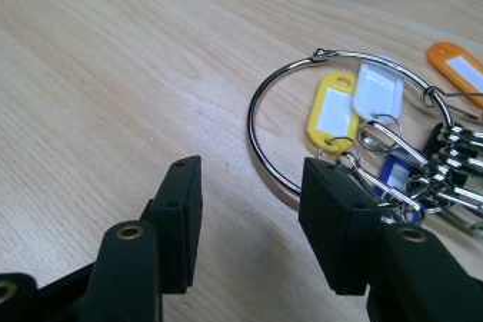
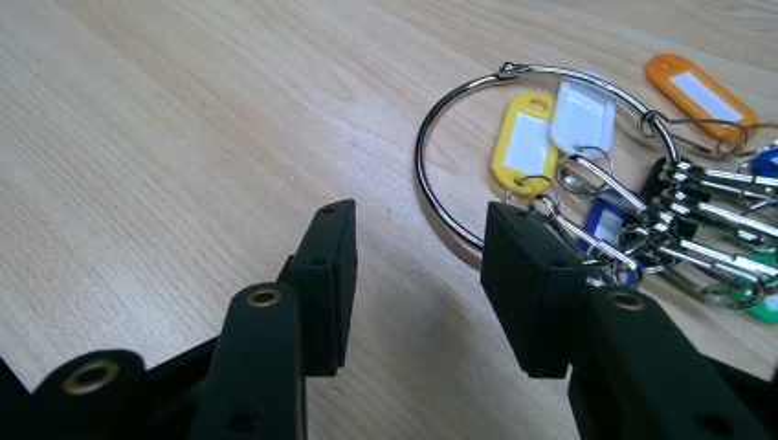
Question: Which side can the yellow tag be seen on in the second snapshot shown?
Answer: right

